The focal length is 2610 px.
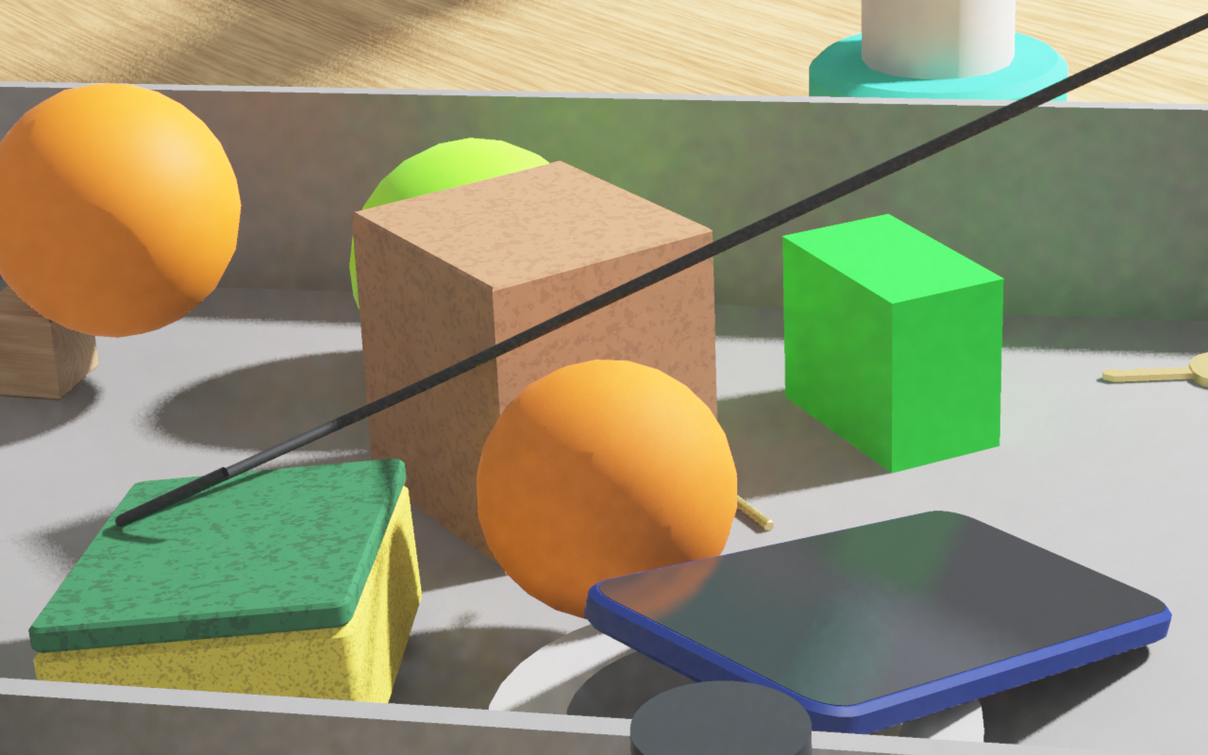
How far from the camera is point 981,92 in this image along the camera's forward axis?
0.984m

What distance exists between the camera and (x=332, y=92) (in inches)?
34.65

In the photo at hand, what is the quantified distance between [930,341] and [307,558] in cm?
22.2

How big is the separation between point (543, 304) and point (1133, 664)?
177mm

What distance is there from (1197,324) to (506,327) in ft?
0.905

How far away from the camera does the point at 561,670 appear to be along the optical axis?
61.2 centimetres

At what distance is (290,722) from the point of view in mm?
505

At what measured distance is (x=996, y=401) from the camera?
0.764 m

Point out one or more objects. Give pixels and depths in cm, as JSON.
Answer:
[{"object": "block", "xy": [893, 342], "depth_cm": 74.1}]

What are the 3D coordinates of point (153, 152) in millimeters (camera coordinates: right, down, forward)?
(-135, -67, 782)

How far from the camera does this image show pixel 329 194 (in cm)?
89.4

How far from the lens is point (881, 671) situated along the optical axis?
569 millimetres

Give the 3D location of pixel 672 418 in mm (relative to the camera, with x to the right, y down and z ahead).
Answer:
(16, 10, 628)

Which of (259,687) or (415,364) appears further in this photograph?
(415,364)

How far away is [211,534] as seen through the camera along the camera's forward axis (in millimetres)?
630

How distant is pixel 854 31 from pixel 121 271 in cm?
49.9

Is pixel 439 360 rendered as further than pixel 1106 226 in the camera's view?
No

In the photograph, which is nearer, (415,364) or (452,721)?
(452,721)
